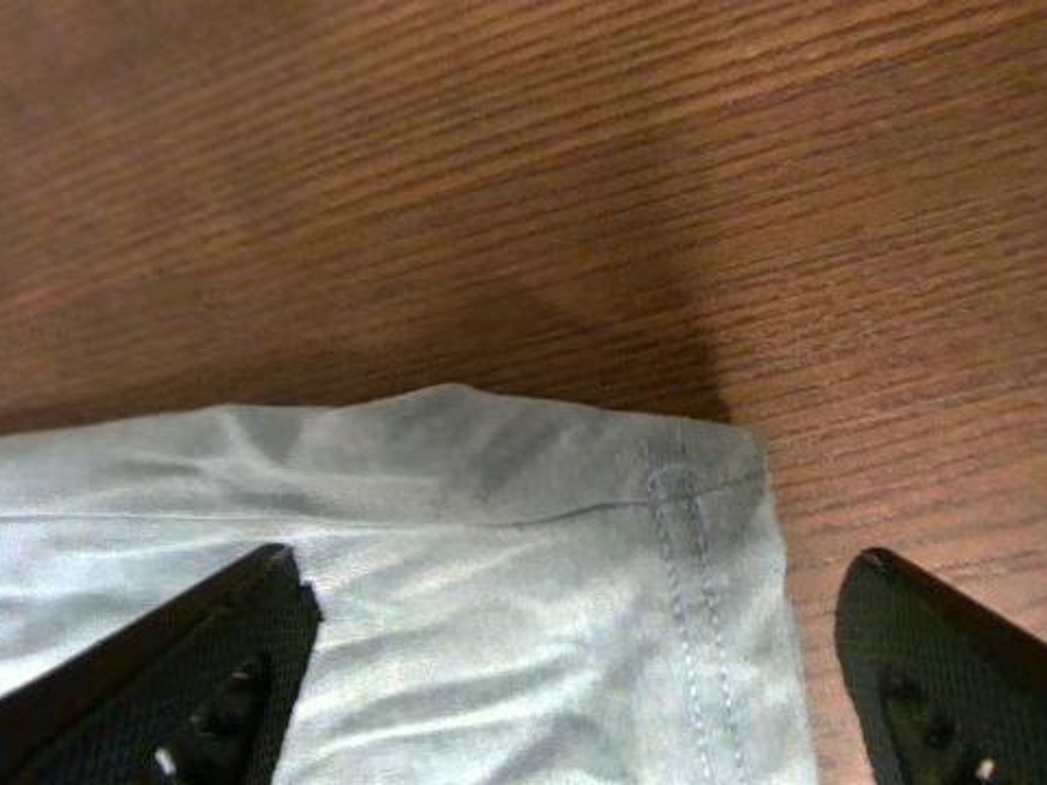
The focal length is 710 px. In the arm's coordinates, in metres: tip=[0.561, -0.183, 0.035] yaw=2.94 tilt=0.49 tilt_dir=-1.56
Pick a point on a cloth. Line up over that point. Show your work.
Cloth: pixel (537, 541)
Where the gripper would land: (594, 586)
Gap right in the image ~ -0.011 m
Gap up in the image ~ 0.008 m
Image right, in the arm's axes = (cos(yaw), sin(yaw)) = (cos(2.94), sin(2.94)) = (-0.980, 0.200)
Image up, in the arm's axes = (-sin(yaw), cos(yaw)) = (-0.200, -0.980)
Move = gap right * image right + gap up * image up = -0.011 * (-0.980, 0.200) + 0.008 * (-0.200, -0.980) = (0.009, -0.010) m
Target = tip + move = (0.561, -0.183) + (0.009, -0.010) = (0.570, -0.193) m
Length of the move = sqrt(0.009**2 + (-0.010)**2) = 0.013 m
Lined up to begin with (within 0.02 m)? 0.013 < 0.02, so yes
